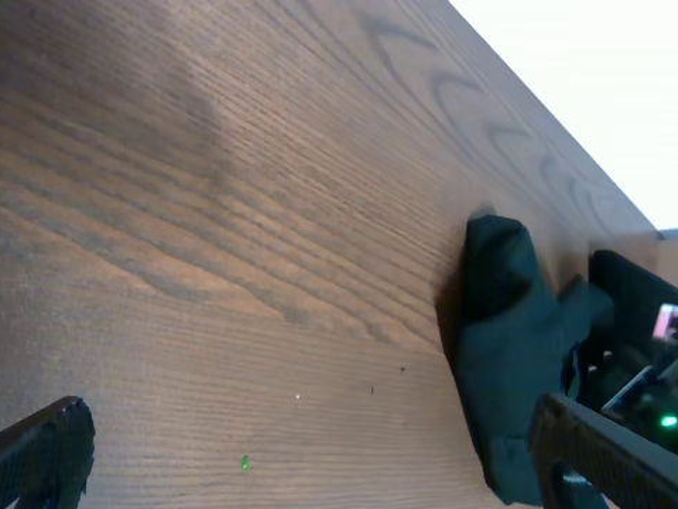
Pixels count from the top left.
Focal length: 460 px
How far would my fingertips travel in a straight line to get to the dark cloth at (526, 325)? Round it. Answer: It's 36 centimeters.
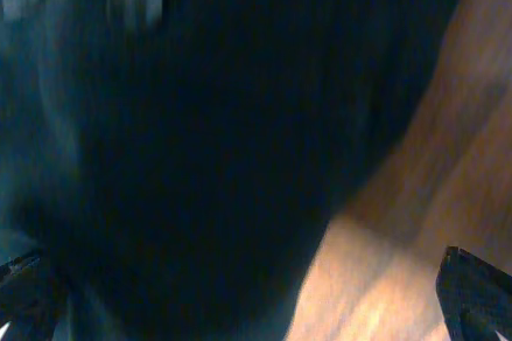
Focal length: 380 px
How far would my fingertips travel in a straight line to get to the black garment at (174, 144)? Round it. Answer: It's 4 centimeters.
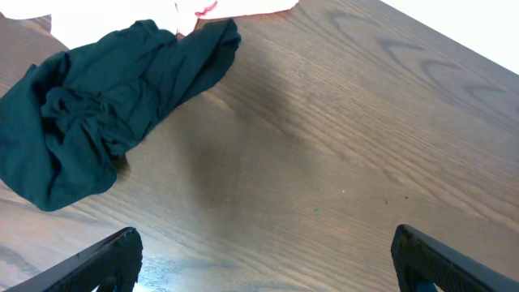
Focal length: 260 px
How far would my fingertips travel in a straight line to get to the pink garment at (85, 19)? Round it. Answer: It's 38 centimeters.
